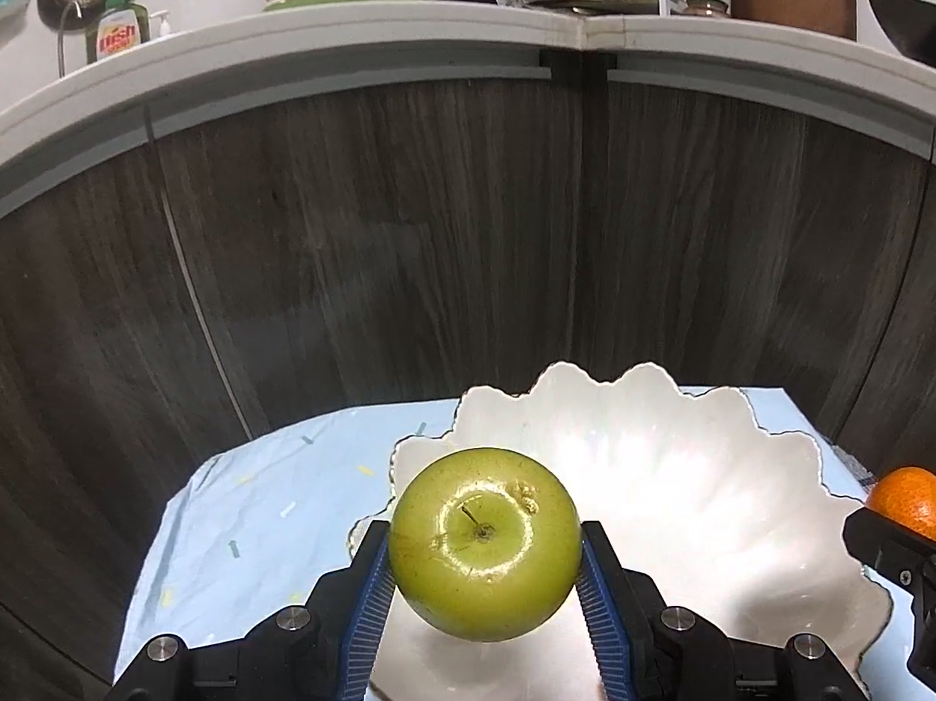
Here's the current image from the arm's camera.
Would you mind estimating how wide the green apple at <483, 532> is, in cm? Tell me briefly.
Just about 4.3 centimetres.

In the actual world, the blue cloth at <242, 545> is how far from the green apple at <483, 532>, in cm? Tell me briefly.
~26.0 centimetres

